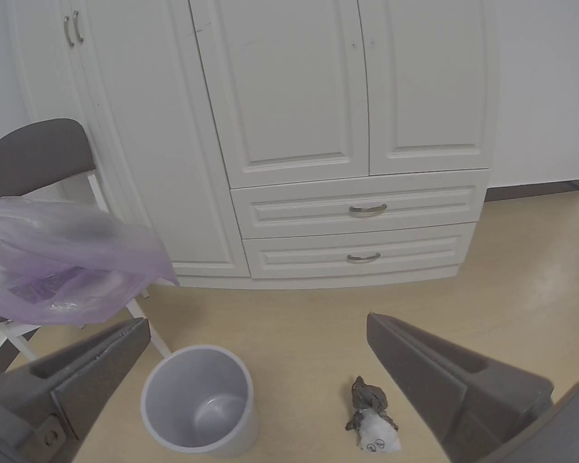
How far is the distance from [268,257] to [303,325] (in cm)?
26.1

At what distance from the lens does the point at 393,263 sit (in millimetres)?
810

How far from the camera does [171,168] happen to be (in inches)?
25.16

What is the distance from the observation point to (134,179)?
2.185 feet

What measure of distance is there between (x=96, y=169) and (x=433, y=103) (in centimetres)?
106.8

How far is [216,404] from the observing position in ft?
1.828

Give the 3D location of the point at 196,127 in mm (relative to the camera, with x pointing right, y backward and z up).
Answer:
(-249, -570, 279)

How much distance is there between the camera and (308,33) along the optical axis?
1.434 ft

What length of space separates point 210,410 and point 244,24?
0.989 m

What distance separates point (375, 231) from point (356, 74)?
458 millimetres

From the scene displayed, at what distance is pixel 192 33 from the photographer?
1.400 ft

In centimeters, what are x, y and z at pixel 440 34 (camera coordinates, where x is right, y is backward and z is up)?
(39.1, -41.4, 45.5)

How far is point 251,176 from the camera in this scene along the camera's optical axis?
2.130ft

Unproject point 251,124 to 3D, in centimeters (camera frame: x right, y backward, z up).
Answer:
(-9.4, -56.7, 27.5)

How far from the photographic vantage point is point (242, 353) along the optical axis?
705 mm

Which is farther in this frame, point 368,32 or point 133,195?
point 133,195

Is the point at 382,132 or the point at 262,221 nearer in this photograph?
the point at 382,132

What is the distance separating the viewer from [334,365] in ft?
2.162

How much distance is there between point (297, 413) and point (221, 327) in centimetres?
38.7

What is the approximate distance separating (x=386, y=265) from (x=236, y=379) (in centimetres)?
59.5

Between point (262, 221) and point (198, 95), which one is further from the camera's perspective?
point (262, 221)
